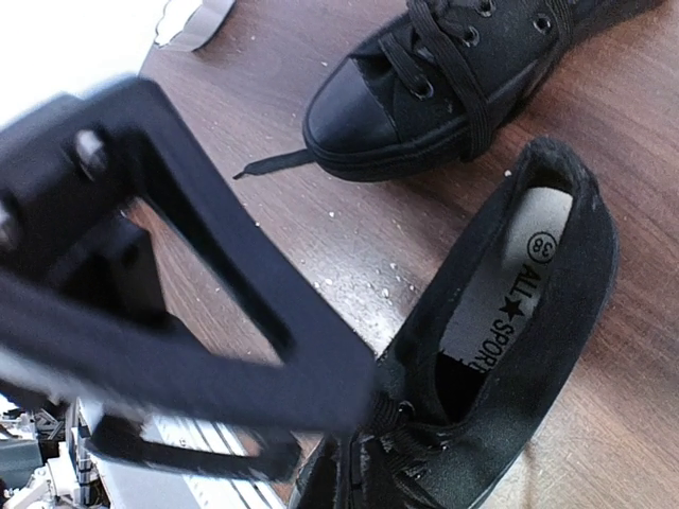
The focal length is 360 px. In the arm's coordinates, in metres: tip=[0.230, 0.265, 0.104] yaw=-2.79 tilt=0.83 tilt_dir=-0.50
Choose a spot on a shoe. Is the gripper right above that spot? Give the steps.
Shoe: at (477, 365)
Where the gripper would land: (406, 416)
Gap right in the image ≈ 0.017 m
Gap up in the image ≈ 0.015 m
Image right, in the arm's axes = (cos(yaw), sin(yaw)) = (cos(-2.79), sin(-2.79)) = (-0.939, -0.344)
Image up, in the arm's axes = (-sin(yaw), cos(yaw)) = (0.344, -0.939)
Move = gap right × image right + gap up × image up = 0.017 × (-0.939, -0.344) + 0.015 × (0.344, -0.939) = (-0.011, -0.020) m
Goal = tip + move = (0.230, 0.265) + (-0.011, -0.020) = (0.219, 0.245) m
Length of the move = √((-0.011)² + (-0.020)²) = 0.023 m
Lined up (within 0.02 m)? 0.023 ≥ 0.02, so no
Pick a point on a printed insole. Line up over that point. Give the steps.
Printed insole: at (501, 297)
Where the gripper would land: (406, 416)
Gap right in the image ≈ 0.027 m
Gap up in the image ≈ 0.042 m
Image right, in the arm's axes = (cos(yaw), sin(yaw)) = (cos(-2.79), sin(-2.79)) = (-0.939, -0.344)
Image up, in the arm's axes = (-sin(yaw), cos(yaw)) = (0.344, -0.939)
Move = gap right × image right + gap up × image up = 0.027 × (-0.939, -0.344) + 0.042 × (0.344, -0.939) = (-0.011, -0.049) m
Goal = tip + move = (0.230, 0.265) + (-0.011, -0.049) = (0.219, 0.216) m
Length of the move = √((-0.011)² + (-0.049)²) = 0.050 m
Lined up already (within 0.02 m)? 0.050 ≥ 0.02, so no
